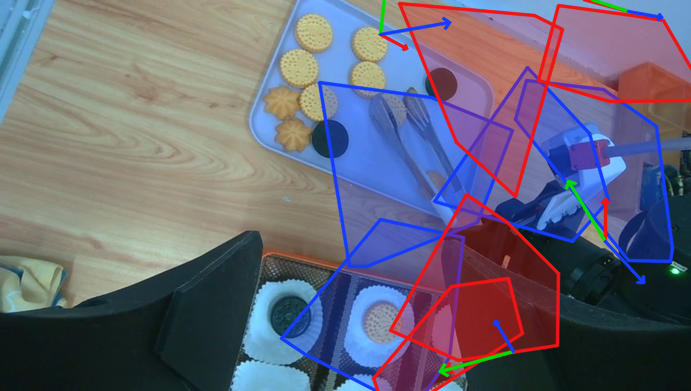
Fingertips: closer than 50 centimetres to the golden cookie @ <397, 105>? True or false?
true
